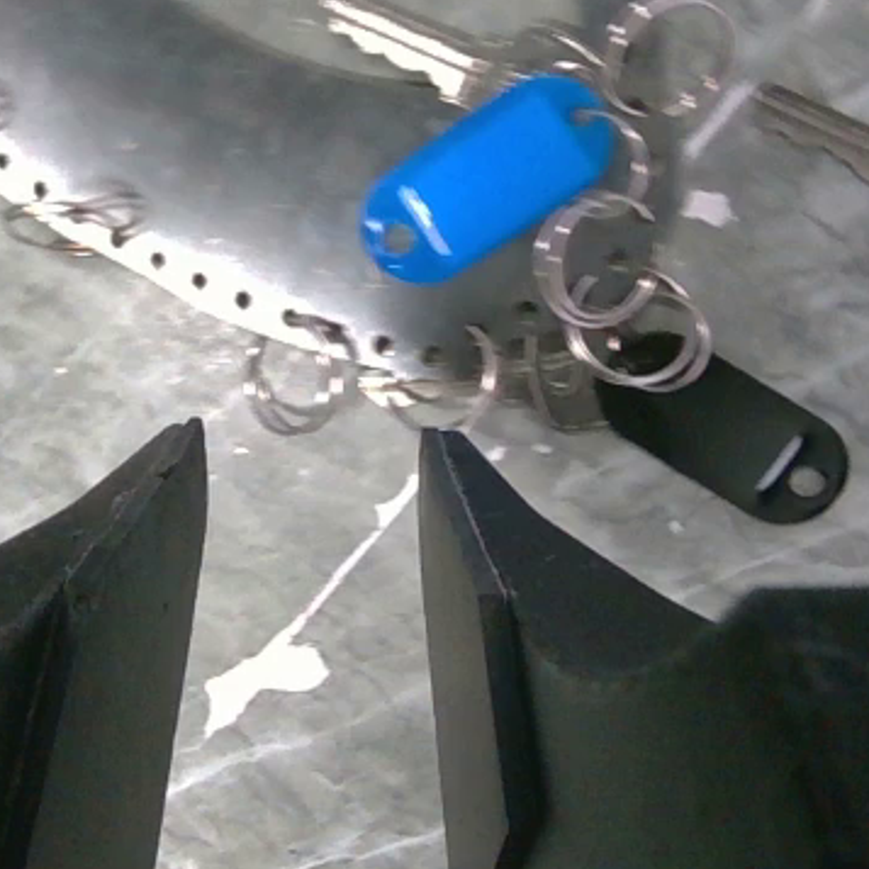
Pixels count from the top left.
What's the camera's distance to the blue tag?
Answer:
Roughly 18.4 centimetres.
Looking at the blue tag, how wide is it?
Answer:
Roughly 2.3 centimetres.
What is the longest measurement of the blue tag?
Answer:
Roughly 5.0 centimetres.
